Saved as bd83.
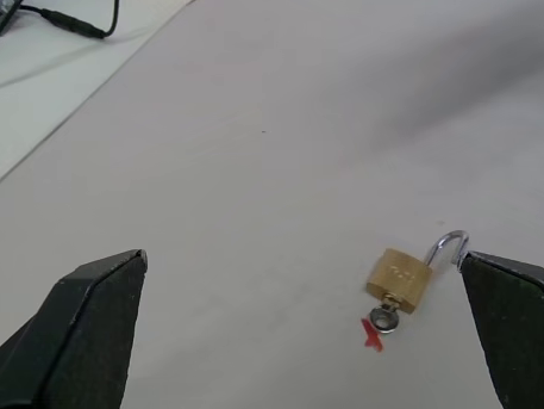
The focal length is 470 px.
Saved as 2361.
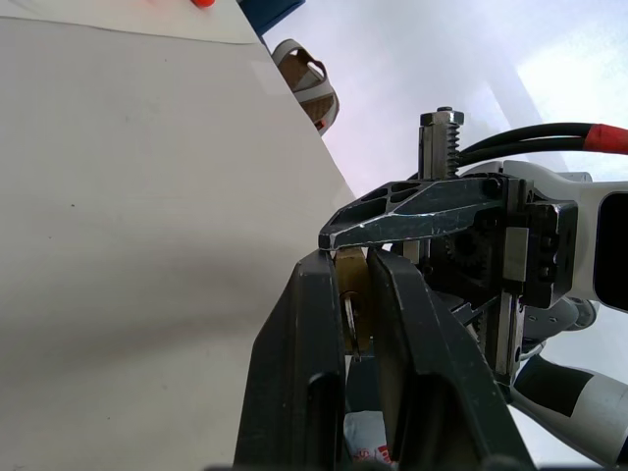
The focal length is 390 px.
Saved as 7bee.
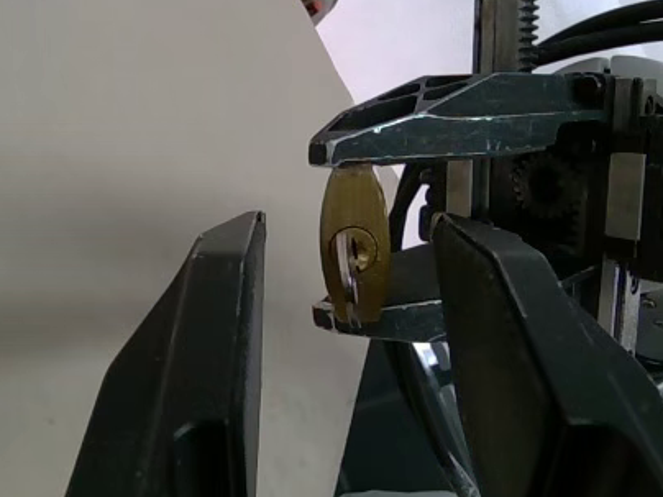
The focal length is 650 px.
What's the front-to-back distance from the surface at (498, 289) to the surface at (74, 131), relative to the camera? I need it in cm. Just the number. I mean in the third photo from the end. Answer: 19.8
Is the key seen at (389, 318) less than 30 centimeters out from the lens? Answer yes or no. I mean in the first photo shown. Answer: yes
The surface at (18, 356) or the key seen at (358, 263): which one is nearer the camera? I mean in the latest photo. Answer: key seen at (358, 263)
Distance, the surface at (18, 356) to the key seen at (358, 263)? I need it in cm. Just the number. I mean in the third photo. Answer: 15.8
